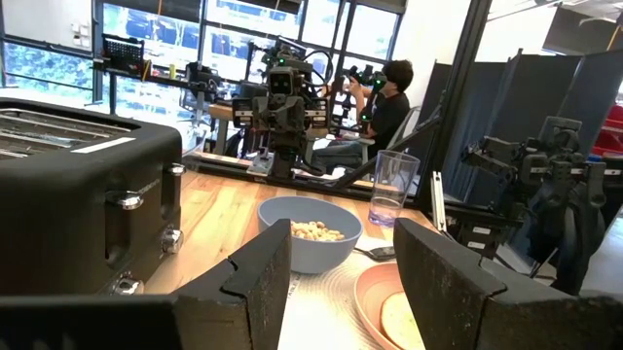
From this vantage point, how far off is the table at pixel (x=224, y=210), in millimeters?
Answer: Depth: 571mm.
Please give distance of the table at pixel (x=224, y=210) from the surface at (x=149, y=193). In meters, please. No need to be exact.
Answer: Best guess: 0.27m.
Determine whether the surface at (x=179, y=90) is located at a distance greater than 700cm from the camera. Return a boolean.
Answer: False
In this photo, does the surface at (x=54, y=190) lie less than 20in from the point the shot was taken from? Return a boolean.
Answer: True
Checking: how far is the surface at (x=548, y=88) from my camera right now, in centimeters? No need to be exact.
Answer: That's 291cm.
